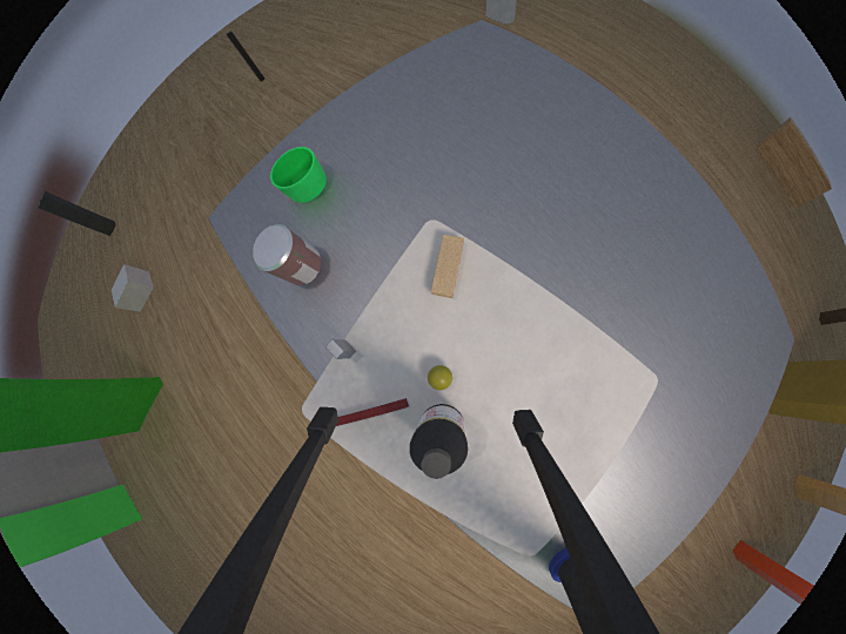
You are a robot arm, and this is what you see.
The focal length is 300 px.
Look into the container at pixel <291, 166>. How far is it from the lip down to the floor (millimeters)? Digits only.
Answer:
64
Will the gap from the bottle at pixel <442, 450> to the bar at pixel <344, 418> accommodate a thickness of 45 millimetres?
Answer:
no
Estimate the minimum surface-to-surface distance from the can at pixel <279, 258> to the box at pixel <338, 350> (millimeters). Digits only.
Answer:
122
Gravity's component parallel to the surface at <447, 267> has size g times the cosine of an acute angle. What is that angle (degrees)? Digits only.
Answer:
90
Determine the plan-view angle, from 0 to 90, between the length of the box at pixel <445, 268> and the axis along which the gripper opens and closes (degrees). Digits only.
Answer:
78
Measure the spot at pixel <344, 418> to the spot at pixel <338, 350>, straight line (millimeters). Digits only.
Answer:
120
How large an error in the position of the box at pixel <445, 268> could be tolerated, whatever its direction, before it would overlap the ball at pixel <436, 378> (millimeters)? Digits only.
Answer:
104
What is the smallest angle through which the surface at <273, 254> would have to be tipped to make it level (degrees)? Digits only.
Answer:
0
